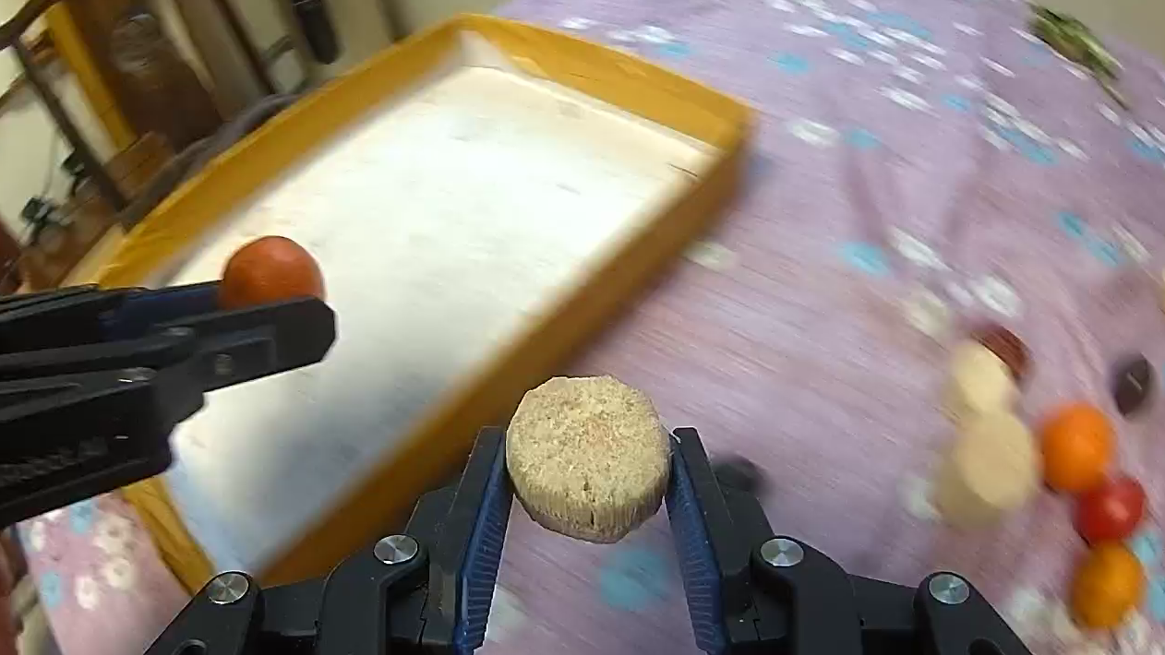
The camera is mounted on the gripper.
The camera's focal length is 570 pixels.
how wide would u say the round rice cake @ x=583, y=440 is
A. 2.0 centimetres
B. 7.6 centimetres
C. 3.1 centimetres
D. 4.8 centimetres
C. 3.1 centimetres
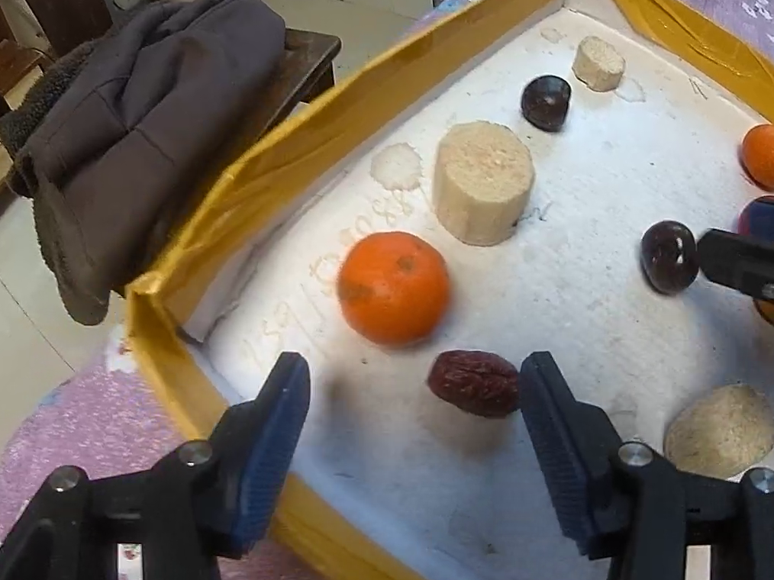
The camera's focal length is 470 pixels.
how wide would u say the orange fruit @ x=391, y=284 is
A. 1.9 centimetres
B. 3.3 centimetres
B. 3.3 centimetres
